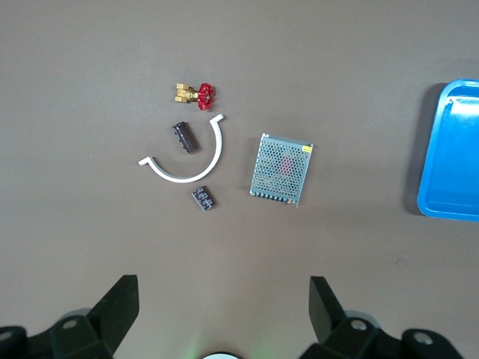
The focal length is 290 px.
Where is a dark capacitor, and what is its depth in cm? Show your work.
Location: (182, 130)
Edge pixels: (178, 123), (193, 151)
Size in pixels = sqrt((193 - 178)**2 + (151 - 123)**2) = 32 px
Physical size ~ 6.2 cm
Depth = focal length * physical size / size in pixels = 290 * 6.2 / 32 = 56.2 cm
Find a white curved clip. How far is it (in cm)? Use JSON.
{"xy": [147, 161], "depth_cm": 59.5}
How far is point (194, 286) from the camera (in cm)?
66.9
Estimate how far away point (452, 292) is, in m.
0.632
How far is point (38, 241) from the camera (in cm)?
67.1
